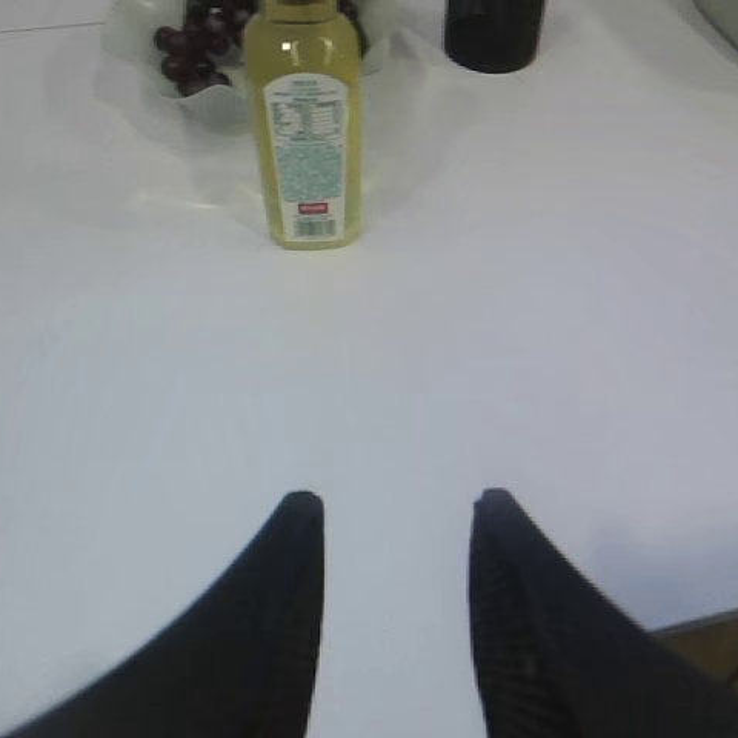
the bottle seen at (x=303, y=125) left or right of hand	left
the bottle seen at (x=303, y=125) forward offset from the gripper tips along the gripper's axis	329 millimeters
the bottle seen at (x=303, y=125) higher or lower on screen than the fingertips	higher
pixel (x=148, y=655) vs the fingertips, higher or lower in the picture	lower
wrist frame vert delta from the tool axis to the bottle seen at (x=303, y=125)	up: 35 millimeters
